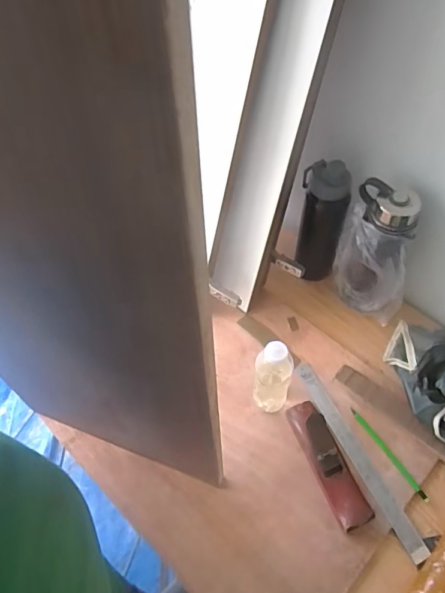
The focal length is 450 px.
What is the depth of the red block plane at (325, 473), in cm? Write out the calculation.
Edge pixels: (295, 405), (360, 527)
Physical size across the view ≈ 21.3 cm
Size in the image = √((360 − 295)² + (527 − 405)²) = 138 px
Distance from the camera = focal length × physical size / size in the image = 450 × 21.3 / 138 = 69.5 cm
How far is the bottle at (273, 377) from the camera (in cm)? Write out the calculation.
Edge pixels: (277, 340), (267, 413)
Physical size across the view ≈ 11.3 cm
Size in the image = √((277 − 267)² + (413 − 340)²) = 74 px
Distance from the camera = focal length × physical size / size in the image = 450 × 11.3 / 74 = 68.7 cm
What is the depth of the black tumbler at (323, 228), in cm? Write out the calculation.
Edge pixels: (329, 160), (317, 280)
Physical size across the view ≈ 22.0 cm
Size in the image = √((329 − 317)² + (280 − 160)²) = 121 px
Distance from the camera = focal length × physical size / size in the image = 450 × 22.0 / 121 = 81.8 cm
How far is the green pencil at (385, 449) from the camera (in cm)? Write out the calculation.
Edge pixels: (352, 408), (427, 501)
Physical size across the view ≈ 19.2 cm
Size in the image = √((427 − 352)² + (501 − 408)²) = 119 px
Distance from the camera = focal length × physical size / size in the image = 450 × 19.2 / 119 = 72.6 cm
